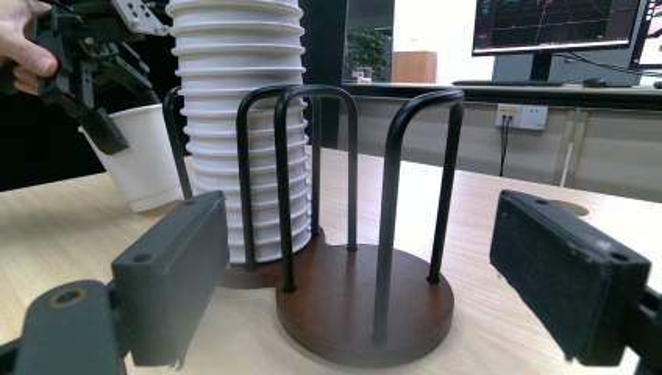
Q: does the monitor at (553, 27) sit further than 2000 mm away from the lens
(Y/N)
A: N
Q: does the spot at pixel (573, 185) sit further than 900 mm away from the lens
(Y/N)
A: Y
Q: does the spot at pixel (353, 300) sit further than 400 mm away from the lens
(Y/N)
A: N
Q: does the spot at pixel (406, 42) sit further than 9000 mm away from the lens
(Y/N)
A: N
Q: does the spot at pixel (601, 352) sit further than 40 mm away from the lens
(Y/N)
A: Y
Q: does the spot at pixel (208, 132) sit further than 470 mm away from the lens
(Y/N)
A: N
